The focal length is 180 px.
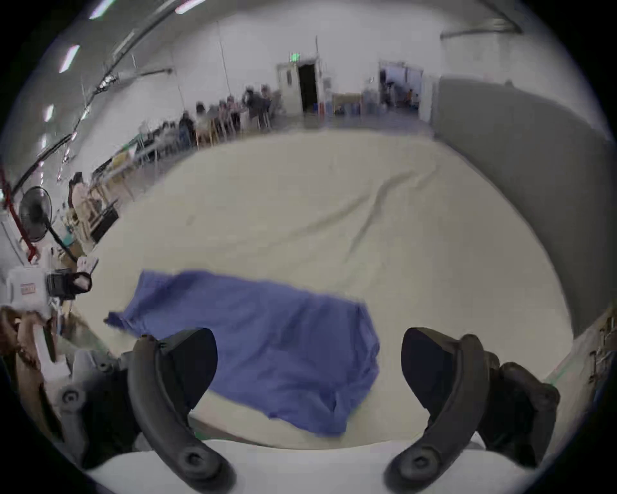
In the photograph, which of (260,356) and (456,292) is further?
(456,292)

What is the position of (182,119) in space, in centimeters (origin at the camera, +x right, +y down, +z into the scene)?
(-393.2, -399.5, 389.4)

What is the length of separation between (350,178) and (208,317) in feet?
1.768

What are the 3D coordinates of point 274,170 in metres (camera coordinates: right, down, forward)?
(-0.131, -0.301, 0.667)

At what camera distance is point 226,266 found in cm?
35.6

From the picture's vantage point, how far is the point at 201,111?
355.9 centimetres

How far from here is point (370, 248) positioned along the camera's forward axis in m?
0.353

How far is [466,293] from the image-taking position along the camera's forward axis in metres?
0.253

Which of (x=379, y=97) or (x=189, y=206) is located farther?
(x=379, y=97)

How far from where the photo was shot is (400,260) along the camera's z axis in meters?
0.324

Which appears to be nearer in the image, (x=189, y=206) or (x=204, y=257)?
(x=204, y=257)

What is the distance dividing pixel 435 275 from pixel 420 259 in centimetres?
4.5

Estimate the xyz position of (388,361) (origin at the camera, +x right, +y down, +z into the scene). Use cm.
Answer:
(11.5, 16.2, 21.2)

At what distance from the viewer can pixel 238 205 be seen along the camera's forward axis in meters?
0.515

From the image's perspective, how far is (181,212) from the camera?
1.796 ft

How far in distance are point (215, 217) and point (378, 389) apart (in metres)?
0.553

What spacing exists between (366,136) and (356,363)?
3.779ft

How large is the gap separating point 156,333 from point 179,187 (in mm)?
761

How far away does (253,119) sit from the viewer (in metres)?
3.807

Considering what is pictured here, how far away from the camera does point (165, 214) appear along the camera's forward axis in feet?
1.870

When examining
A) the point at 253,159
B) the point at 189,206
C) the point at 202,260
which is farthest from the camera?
the point at 253,159

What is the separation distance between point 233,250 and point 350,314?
28.1 cm

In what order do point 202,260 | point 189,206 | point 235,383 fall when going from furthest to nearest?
point 189,206 > point 202,260 > point 235,383
